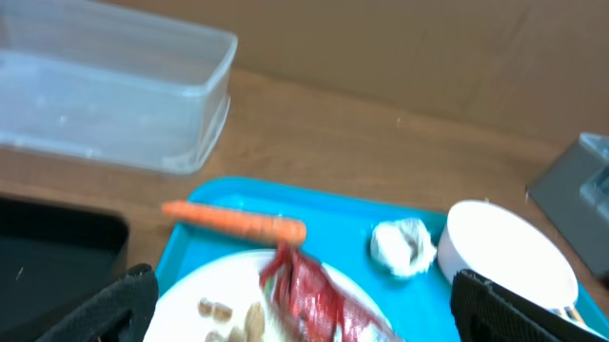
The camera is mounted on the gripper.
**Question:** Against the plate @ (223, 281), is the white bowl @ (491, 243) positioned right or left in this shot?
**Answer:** right

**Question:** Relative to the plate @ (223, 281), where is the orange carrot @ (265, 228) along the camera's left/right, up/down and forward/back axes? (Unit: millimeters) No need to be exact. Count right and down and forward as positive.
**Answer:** (29, -37, 28)

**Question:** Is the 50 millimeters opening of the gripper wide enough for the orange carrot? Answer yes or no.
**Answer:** yes

